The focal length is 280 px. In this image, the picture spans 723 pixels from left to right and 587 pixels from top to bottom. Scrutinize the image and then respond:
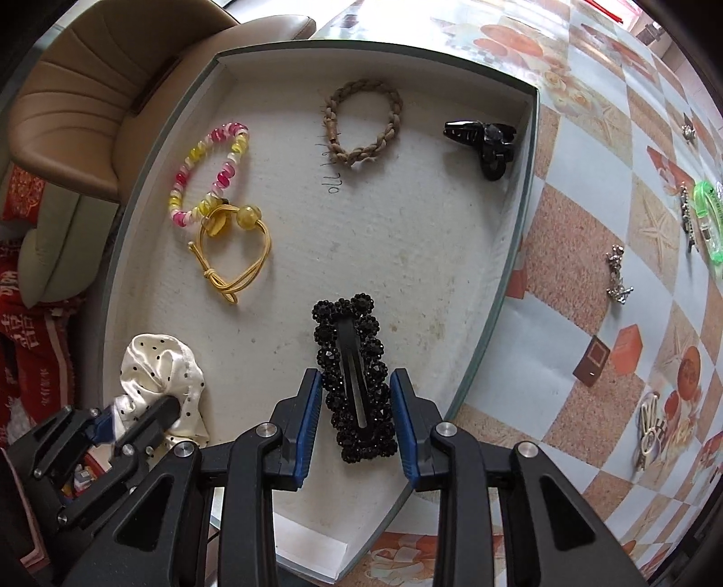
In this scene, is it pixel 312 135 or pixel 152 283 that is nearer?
pixel 312 135

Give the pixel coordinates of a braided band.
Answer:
(364, 122)

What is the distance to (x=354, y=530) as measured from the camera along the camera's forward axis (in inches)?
5.30

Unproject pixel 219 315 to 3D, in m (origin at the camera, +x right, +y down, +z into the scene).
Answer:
(-0.076, 0.004, 0.145)

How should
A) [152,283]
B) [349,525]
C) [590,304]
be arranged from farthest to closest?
[152,283] → [349,525] → [590,304]

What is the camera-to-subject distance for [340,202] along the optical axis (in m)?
0.13

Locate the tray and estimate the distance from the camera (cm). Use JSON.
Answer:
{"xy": [511, 253], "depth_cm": 9.0}

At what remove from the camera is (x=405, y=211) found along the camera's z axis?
0.415 ft

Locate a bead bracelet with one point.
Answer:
(210, 172)

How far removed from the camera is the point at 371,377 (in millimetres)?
121

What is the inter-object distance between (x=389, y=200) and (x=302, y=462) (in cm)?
11.7

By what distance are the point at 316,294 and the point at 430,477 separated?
0.10 m

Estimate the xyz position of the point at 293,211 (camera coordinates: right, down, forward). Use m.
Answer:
(-0.032, -0.050, 0.136)

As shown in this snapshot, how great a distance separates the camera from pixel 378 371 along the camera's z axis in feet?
0.40

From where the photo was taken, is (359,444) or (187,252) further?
(187,252)

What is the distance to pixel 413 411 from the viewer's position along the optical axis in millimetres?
88

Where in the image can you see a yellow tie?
[235,253]

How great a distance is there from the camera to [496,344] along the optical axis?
0.12 metres

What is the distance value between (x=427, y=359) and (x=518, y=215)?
0.08 meters

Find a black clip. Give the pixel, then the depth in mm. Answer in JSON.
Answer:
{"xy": [355, 379], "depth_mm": 120}

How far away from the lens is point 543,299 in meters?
0.12

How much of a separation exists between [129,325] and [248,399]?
4.42 inches
